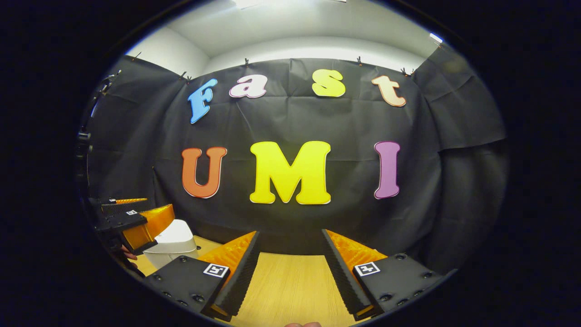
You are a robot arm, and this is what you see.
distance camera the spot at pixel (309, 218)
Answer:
around 58.9 centimetres
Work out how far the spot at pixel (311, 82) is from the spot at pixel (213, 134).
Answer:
around 65.2 centimetres
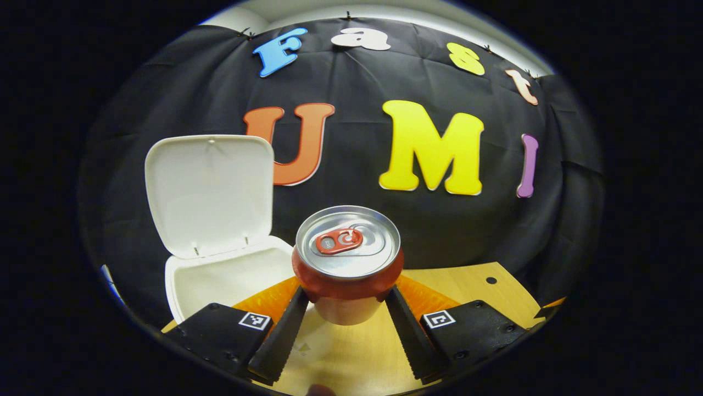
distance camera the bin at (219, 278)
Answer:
around 20.1 centimetres
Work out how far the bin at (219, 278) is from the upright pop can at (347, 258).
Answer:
around 26.2 centimetres
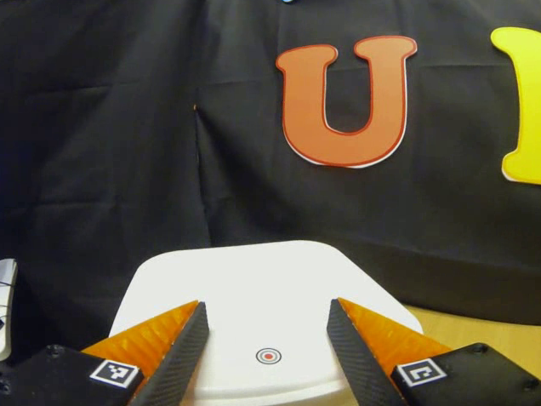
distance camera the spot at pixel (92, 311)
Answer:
around 64.5 centimetres
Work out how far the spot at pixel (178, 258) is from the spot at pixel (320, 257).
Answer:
around 13.5 centimetres
